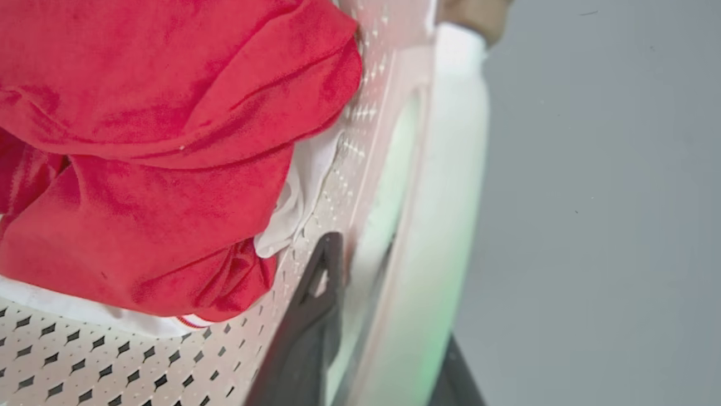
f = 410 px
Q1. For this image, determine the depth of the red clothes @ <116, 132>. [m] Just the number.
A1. 0.167

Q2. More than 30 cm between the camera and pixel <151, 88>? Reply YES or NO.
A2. NO

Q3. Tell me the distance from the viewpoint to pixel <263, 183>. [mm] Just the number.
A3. 176

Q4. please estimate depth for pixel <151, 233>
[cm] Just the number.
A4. 17.4

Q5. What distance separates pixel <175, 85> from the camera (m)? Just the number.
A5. 0.166

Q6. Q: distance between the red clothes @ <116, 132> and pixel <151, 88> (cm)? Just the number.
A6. 2.3

